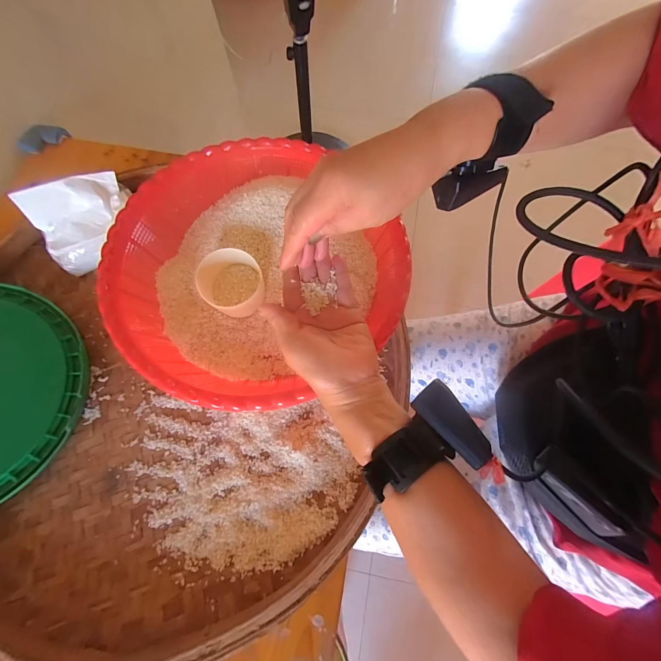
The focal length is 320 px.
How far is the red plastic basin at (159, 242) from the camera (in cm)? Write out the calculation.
Edge pixels: (97, 273), (411, 273)
Physical size ≈ 42.0 cm
Apparent size = 411 - 97 = 314 px
Distance = focal length × physical size / apparent size = 320 × 42.0 / 314 = 42.8 cm
